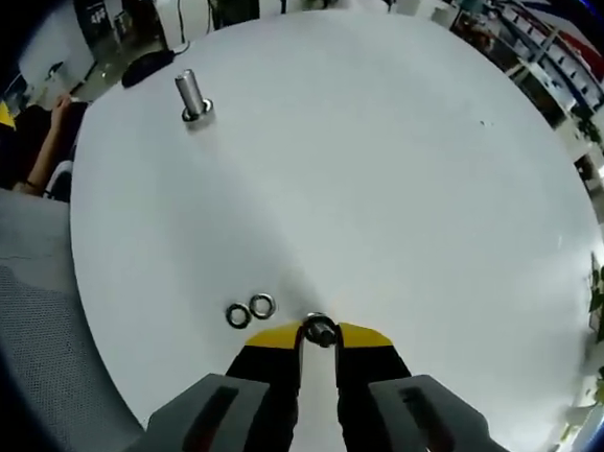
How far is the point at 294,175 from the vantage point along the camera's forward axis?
7.28 inches

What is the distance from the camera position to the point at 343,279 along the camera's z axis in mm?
158

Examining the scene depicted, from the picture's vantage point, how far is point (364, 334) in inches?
3.64

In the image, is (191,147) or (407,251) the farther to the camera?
(191,147)

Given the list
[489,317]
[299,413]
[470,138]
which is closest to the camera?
[299,413]

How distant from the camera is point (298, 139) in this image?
0.199 m

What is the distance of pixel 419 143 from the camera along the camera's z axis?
0.207 meters

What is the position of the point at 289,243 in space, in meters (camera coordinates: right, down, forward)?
(-0.009, 0.013, 0.165)

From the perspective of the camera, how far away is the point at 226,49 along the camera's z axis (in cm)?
26.9

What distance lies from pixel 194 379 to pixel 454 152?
1.132ft

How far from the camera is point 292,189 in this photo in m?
0.181

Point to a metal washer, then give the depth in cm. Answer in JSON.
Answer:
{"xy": [319, 329], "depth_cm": 11.7}

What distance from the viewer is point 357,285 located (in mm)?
156

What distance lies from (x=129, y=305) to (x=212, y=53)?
0.379m

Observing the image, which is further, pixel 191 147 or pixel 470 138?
pixel 470 138

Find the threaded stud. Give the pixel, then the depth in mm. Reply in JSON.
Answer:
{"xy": [190, 94], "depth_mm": 166}

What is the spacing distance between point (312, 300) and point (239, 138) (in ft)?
0.527

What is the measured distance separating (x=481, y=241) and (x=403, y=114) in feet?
0.561

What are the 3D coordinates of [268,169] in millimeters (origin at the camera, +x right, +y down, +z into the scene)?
(-29, -49, 186)
